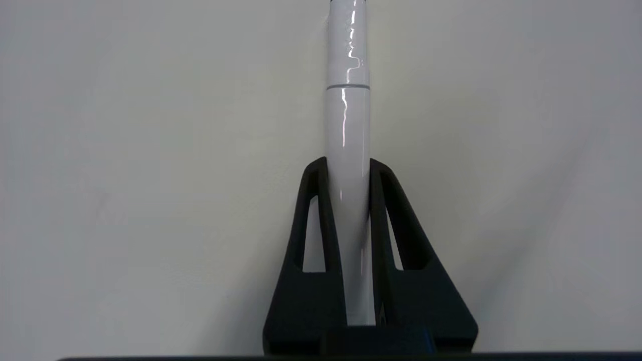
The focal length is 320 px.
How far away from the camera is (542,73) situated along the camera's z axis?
13.3 centimetres

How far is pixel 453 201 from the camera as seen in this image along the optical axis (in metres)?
0.13

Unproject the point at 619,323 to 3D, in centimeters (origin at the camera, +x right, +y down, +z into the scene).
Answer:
(12.2, 5.7, 13.3)

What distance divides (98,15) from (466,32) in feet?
0.50

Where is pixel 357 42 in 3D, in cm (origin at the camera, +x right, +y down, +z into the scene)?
(1.2, -5.3, 12.0)

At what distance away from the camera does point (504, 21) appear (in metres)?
0.13

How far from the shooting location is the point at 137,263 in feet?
0.43

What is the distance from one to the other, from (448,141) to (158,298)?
0.445 ft

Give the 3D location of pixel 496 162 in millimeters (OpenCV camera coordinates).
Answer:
(71, -9, 133)

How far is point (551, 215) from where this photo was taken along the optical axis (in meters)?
0.13

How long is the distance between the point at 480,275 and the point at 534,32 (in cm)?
10.3

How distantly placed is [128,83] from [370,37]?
0.10 meters

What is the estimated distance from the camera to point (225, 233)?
132 mm

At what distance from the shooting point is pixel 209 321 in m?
0.13

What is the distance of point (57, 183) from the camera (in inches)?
5.17

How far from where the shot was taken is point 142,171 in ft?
0.43

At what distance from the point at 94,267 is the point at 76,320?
2.3cm

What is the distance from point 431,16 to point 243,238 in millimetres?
120
